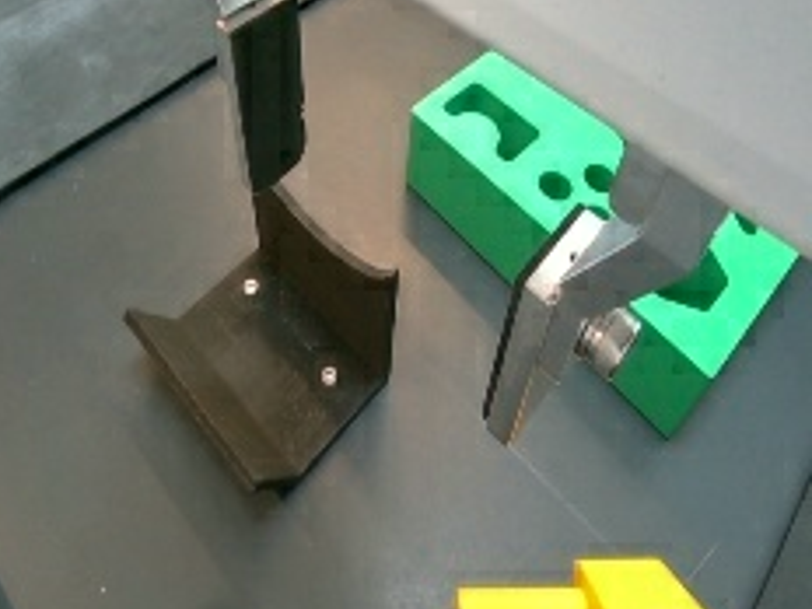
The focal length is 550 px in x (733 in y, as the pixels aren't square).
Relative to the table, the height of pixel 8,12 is 6.3 centimetres.
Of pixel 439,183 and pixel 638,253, pixel 638,253 is higher.
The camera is 28.3 centimetres above the table.
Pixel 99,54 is 3.3 centimetres above the table.
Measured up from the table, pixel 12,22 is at 6.0 centimetres.
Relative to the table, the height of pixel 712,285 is 3.8 centimetres.
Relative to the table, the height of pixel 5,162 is 1.6 centimetres.
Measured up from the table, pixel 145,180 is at 0.0 centimetres.
